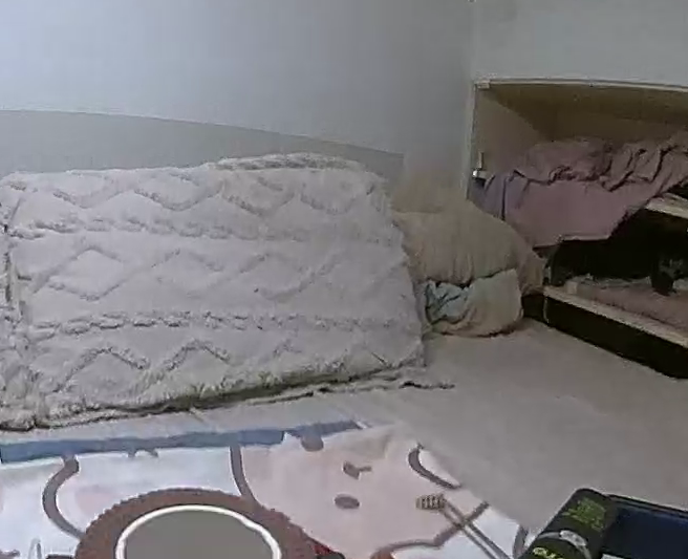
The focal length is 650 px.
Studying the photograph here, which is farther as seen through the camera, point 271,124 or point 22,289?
point 271,124

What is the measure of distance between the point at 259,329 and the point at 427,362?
0.36 metres

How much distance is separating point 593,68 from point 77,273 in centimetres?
125.1

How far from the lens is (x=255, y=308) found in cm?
93.2

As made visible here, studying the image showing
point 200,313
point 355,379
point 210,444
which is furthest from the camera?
point 355,379

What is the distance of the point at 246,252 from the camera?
38.16 inches

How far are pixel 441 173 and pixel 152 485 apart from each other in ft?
4.57

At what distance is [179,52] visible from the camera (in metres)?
1.31

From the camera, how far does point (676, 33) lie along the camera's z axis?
4.000 ft

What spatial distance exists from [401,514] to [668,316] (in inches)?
41.01

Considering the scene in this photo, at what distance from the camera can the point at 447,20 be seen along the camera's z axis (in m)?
1.68

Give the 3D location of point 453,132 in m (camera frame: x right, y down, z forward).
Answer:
(0.316, -0.413, 1.763)

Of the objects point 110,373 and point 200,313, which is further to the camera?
point 200,313

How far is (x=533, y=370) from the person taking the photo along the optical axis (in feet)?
3.87

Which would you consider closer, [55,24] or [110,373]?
[110,373]

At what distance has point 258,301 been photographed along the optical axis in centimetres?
94.1

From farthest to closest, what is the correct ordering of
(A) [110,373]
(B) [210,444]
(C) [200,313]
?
1. (C) [200,313]
2. (A) [110,373]
3. (B) [210,444]

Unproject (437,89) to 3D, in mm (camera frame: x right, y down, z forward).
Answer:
(272, -520, 1707)

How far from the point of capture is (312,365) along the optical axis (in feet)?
3.09

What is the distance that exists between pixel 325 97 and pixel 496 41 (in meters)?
0.54

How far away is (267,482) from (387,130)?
121.5cm

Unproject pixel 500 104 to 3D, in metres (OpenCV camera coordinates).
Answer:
(0.467, -0.512, 1.792)

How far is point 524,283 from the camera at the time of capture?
1.52 m
